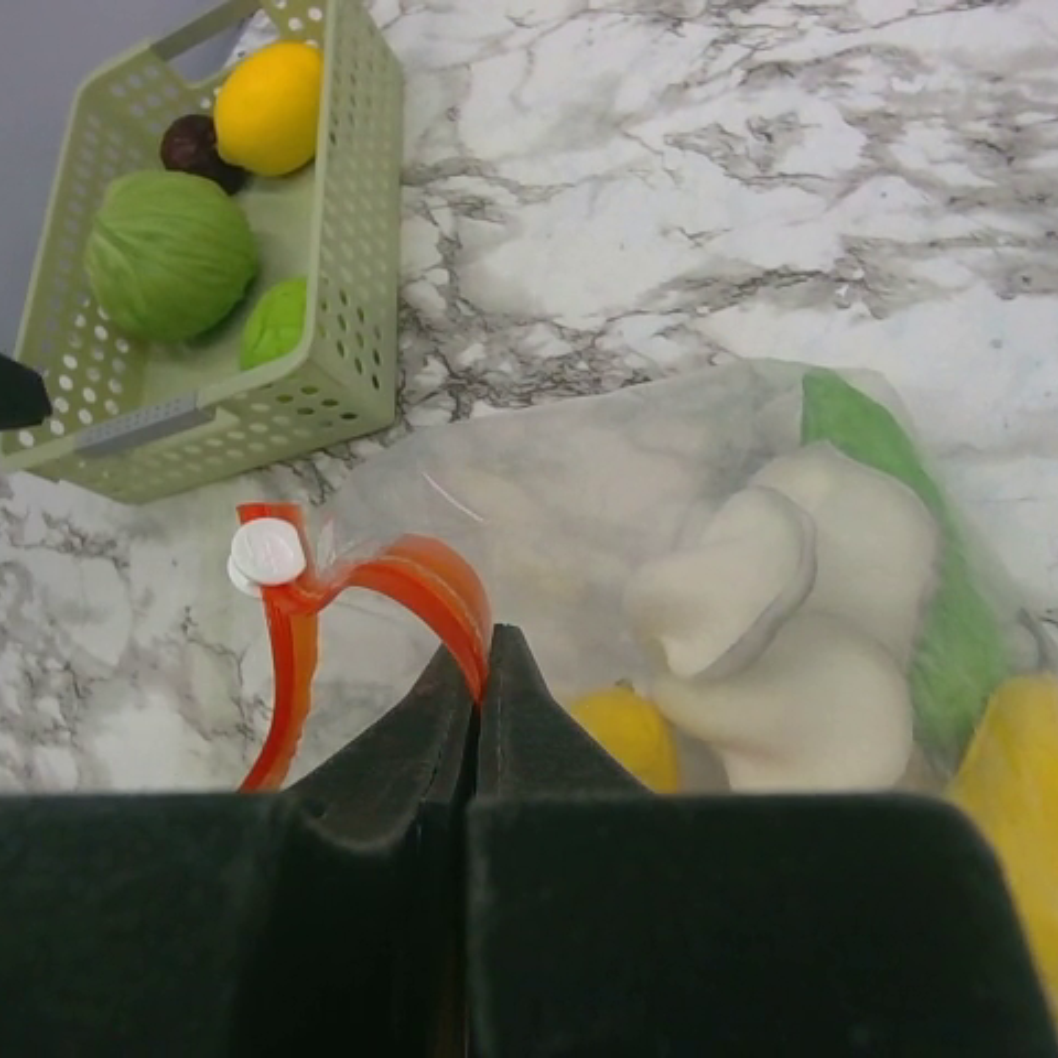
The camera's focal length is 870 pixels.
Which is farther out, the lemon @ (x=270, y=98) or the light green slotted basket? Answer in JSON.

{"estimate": "lemon"}

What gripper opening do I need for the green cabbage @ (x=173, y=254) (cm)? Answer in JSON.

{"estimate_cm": 9}

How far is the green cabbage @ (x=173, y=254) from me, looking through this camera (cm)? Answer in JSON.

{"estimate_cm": 47}

